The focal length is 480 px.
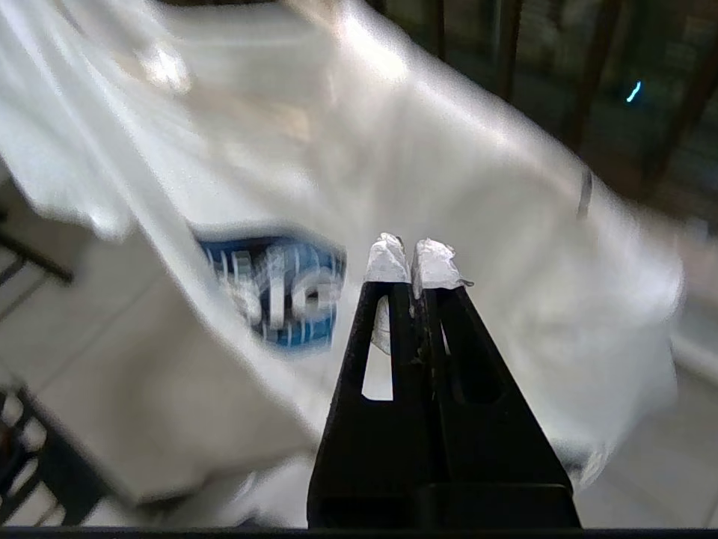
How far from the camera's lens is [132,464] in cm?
90.9

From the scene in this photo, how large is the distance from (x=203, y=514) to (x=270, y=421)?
0.235m

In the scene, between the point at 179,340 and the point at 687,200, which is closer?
the point at 687,200

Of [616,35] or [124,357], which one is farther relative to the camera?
[124,357]

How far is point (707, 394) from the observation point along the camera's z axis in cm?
80.7

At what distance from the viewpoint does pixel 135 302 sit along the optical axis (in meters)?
1.127

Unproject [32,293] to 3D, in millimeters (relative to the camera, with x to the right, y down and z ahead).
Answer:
(-805, 60, 1199)

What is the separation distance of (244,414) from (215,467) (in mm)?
103

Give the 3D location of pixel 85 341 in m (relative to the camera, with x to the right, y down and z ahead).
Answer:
(-0.611, 0.162, 1.085)

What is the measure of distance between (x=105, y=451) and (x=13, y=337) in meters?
0.415

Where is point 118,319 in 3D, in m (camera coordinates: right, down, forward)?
(-0.547, 0.113, 1.105)

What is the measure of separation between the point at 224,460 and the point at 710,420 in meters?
0.841

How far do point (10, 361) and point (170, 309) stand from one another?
0.381 metres

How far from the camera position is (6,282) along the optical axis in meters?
1.236

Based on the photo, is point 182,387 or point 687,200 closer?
point 687,200

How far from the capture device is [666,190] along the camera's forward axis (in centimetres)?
66.6

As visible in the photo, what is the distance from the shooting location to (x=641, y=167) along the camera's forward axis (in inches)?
26.44

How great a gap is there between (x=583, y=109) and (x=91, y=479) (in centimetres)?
76.2

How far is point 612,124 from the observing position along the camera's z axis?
2.222 feet

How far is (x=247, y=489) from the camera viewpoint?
26.26 inches

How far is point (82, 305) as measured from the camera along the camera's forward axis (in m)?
1.149
